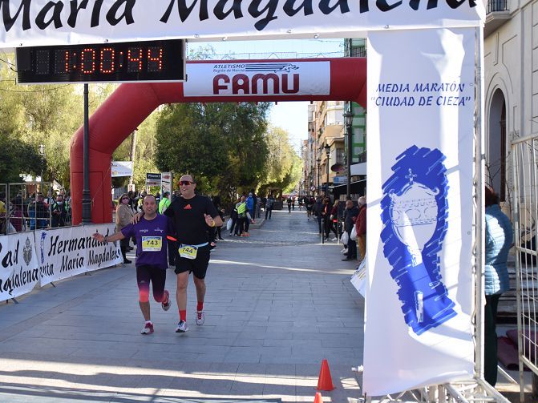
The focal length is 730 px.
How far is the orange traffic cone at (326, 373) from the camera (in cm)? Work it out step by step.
Endpoints: (325, 358), (325, 391)
Actual size ≈ 29.0 cm
Size in pixels = 391 - 358 = 33 px
Distance from the camera = focal length × actual size / size in pixels = 730 × 29.0 / 33 = 641.5 cm
